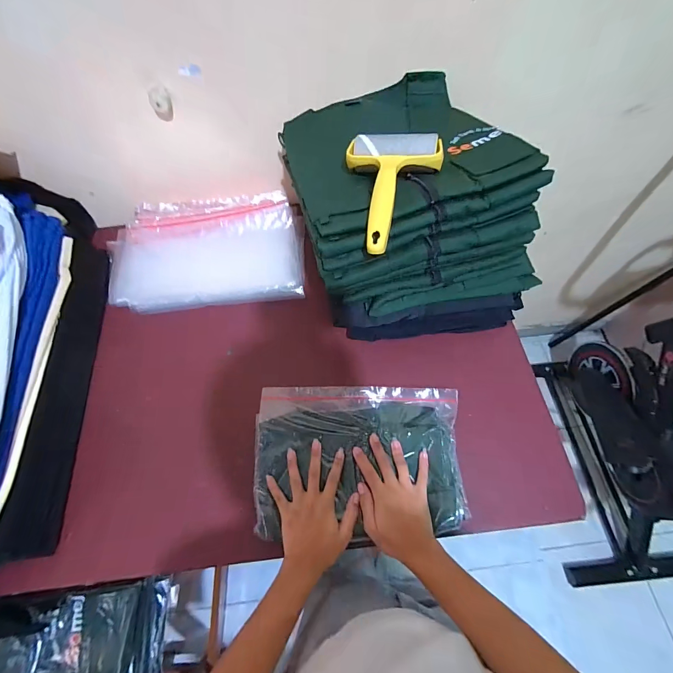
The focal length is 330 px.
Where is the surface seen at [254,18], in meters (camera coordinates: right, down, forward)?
(-0.127, -0.493, 0.504)

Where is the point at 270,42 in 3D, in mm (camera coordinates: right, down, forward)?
(-106, -477, 528)

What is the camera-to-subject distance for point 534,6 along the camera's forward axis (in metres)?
0.939

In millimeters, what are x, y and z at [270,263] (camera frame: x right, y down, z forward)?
(-131, -144, 644)

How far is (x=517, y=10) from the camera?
3.143ft

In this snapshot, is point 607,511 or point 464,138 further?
point 607,511

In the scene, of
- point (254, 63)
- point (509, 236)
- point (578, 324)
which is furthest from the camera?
point (578, 324)

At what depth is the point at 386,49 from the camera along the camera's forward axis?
0.514 meters

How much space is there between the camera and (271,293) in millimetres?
582

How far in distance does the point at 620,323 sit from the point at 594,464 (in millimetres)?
607

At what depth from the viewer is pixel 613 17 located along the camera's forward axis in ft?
2.724

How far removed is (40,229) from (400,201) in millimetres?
612

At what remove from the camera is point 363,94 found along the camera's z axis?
1.791 ft

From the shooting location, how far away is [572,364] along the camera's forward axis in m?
1.278

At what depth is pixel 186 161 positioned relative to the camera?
65.0 cm

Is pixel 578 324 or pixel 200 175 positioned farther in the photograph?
pixel 578 324

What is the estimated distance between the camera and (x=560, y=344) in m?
1.464

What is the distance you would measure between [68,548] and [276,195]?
25.53 inches

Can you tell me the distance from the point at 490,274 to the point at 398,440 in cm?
28.1

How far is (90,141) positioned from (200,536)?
69.7 cm

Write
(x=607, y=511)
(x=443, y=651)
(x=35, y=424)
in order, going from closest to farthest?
(x=443, y=651) → (x=35, y=424) → (x=607, y=511)

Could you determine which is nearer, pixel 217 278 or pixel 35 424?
pixel 35 424

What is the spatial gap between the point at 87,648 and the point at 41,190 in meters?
0.792
